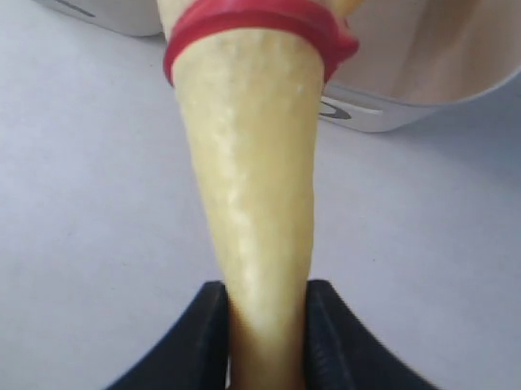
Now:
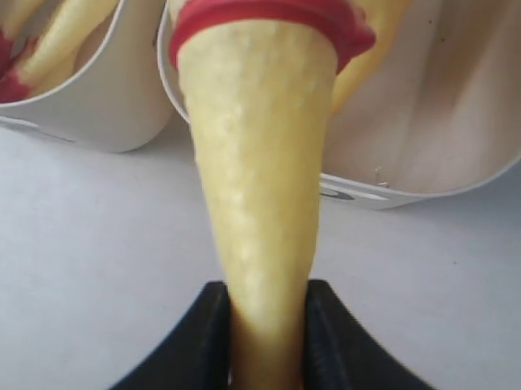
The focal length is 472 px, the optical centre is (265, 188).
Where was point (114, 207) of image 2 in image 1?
[126, 93]
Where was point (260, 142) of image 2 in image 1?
moved
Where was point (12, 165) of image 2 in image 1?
[25, 36]
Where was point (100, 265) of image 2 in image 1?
[108, 148]
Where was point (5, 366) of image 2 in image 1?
[7, 232]
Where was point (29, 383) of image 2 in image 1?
[30, 251]
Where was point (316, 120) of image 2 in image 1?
moved
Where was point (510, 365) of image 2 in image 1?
[489, 289]
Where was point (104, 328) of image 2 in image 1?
[107, 208]
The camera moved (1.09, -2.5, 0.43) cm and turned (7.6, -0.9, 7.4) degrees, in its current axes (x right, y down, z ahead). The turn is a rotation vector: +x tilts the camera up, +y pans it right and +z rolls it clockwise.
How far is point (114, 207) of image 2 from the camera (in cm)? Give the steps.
Match in image 1: (126, 93)
Lens distortion: small
Without the rotation = (126, 93) rotated by (-7.6, 0.9, -7.4) degrees = (129, 175)
Shift in y = 175 − 207 = -32 px
Pixels from centre = 175 − 188 = -13 px
Depth = (focal length × move down − pixels from centre × move ahead) / shift = (472 × (-2.5) − (-13) × 0.43) / (-32) = (-1180 − (-5.59)) / (-32) = -1174.41 / (-32) = 36.7 cm
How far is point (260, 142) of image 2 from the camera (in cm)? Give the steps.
Match in image 1: it moved, so can't triangulate
Depth ≈ 10.0 cm
